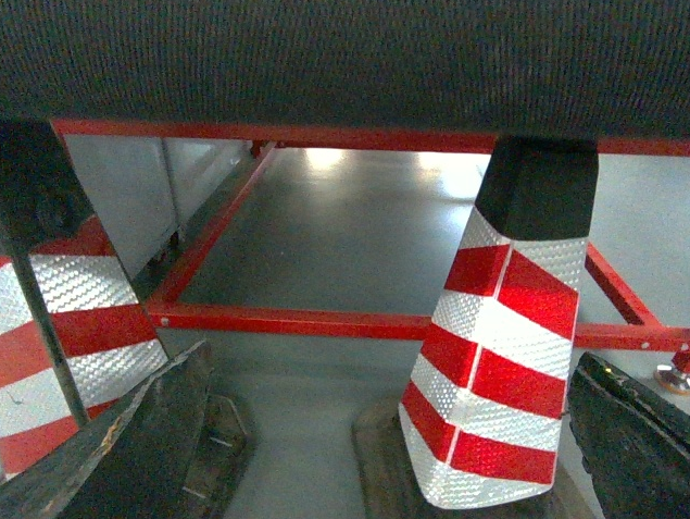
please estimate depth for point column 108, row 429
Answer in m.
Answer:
0.070 m
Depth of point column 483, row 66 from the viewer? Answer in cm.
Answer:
10.6 cm
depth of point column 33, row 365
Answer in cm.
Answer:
49.3 cm
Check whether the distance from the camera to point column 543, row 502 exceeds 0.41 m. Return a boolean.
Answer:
true
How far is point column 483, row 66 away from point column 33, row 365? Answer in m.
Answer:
0.567 m
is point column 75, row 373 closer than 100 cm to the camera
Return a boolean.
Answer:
true
